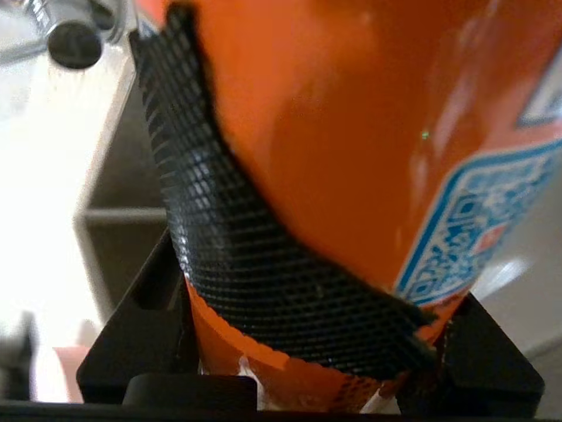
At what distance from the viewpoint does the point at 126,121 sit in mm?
413

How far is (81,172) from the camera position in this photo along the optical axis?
1.486 ft

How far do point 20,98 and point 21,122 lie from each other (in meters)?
0.04

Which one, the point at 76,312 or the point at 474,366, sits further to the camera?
the point at 76,312

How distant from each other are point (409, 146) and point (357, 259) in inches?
0.79

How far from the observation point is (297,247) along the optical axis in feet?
0.20

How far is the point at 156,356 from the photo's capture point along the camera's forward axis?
0.08m

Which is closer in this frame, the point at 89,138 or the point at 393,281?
the point at 393,281

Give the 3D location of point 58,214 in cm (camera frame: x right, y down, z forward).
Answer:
(-31.0, 0.5, 50.6)

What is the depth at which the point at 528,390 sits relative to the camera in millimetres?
77

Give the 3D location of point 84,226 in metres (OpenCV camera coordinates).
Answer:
(-0.260, 0.020, 0.483)

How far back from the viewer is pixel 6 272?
2.100 feet

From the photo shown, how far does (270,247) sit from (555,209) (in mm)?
351

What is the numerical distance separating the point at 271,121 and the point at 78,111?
0.49 metres

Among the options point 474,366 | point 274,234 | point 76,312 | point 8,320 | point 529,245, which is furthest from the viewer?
point 8,320

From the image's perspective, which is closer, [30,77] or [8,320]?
[30,77]

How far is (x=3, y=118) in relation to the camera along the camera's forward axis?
443mm

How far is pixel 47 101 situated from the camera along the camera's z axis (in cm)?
45.2

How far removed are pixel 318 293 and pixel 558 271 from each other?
0.34 meters

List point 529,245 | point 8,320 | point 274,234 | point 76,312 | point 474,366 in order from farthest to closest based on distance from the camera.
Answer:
point 8,320 > point 76,312 > point 529,245 > point 474,366 > point 274,234

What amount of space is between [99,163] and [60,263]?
167 millimetres

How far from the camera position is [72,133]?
46.8 cm

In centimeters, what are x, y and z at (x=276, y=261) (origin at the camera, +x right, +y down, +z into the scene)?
(-0.1, 0.8, 6.3)
